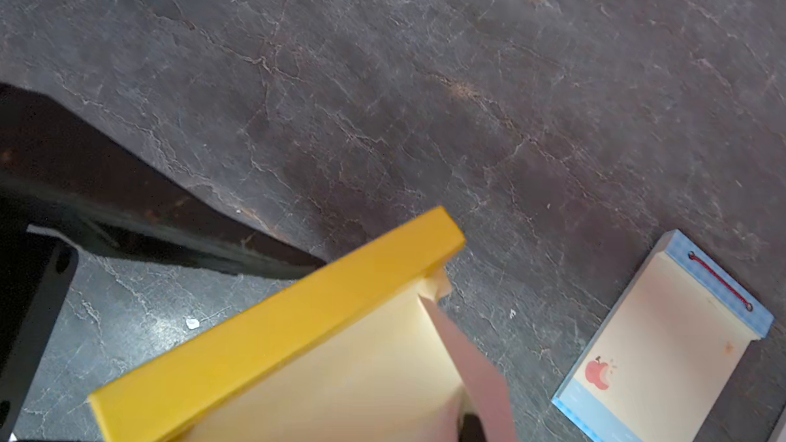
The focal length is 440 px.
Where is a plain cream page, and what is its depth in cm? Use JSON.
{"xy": [673, 341], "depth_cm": 31.8}
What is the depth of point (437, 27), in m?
0.35
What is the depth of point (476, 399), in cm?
9.3
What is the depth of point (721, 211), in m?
0.35
